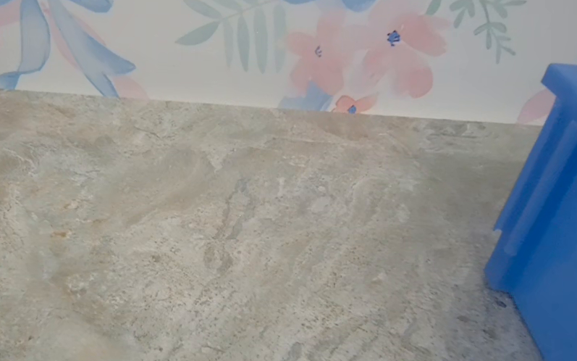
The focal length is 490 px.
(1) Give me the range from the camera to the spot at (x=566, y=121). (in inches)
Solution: About 10.4 in
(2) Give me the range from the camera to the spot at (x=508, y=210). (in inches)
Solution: About 11.8 in
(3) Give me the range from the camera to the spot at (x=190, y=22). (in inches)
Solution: About 17.6 in
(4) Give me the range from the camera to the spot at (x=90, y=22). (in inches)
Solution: About 17.1 in
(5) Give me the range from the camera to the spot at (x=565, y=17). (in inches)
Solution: About 19.6 in
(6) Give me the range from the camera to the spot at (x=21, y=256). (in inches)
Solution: About 10.3 in
